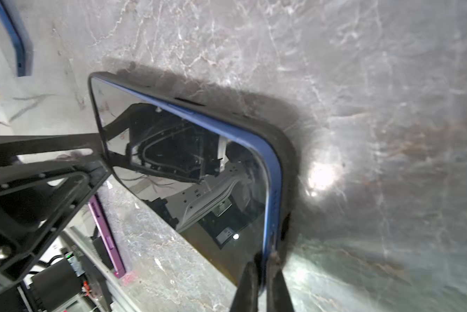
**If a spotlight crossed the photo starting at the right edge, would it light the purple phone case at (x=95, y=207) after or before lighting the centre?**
after

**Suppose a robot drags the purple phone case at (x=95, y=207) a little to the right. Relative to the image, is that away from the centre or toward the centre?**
toward the centre

